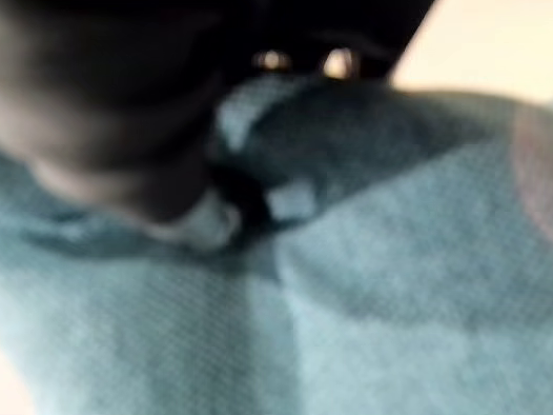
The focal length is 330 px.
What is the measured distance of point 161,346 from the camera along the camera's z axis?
0.09 metres

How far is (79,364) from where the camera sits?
0.276ft

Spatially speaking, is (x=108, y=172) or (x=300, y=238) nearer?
(x=108, y=172)

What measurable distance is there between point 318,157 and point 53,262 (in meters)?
0.08

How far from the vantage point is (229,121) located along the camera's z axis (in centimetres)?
9.4

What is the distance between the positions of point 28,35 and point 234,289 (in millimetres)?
72

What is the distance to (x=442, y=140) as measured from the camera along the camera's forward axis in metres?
0.09

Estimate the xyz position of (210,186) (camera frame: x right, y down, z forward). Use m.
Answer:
(-0.016, -0.005, 0.081)

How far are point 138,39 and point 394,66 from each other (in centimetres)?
7.2

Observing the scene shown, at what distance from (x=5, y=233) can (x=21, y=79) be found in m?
0.06

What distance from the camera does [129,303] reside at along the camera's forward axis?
0.287ft

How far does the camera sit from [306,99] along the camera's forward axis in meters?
0.09

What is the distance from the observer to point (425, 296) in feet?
0.27

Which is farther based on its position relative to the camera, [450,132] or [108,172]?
[450,132]

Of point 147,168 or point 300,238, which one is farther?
point 300,238

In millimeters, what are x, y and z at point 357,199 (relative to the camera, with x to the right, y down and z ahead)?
(22, -2, 89)

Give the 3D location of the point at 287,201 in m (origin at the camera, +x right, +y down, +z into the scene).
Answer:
(0.003, -0.002, 0.094)

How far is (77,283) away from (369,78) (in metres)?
0.10

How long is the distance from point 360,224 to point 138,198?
5.5cm

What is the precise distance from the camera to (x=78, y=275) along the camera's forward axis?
0.09 meters

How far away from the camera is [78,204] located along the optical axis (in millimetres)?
87
